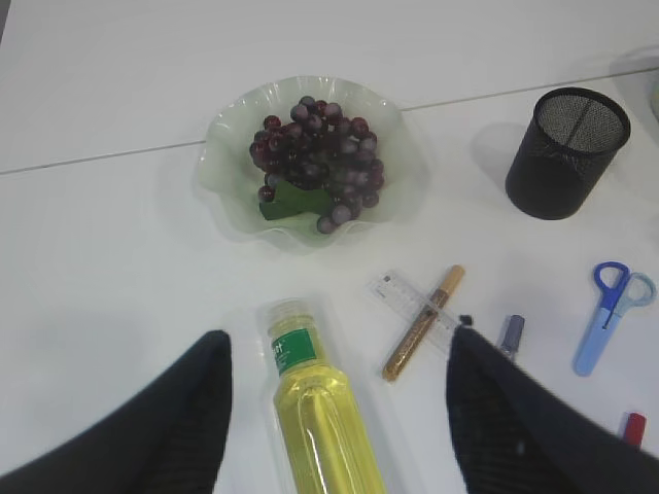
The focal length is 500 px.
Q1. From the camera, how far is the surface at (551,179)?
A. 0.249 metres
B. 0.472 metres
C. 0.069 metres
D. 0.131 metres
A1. B. 0.472 metres

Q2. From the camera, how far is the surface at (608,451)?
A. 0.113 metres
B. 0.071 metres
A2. B. 0.071 metres

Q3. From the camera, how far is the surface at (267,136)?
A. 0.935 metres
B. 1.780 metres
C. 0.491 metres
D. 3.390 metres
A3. C. 0.491 metres

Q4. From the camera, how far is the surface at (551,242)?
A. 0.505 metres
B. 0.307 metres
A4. A. 0.505 metres

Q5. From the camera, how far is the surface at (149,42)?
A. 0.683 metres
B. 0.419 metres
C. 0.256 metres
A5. A. 0.683 metres

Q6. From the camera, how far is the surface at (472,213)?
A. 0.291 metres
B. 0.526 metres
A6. B. 0.526 metres

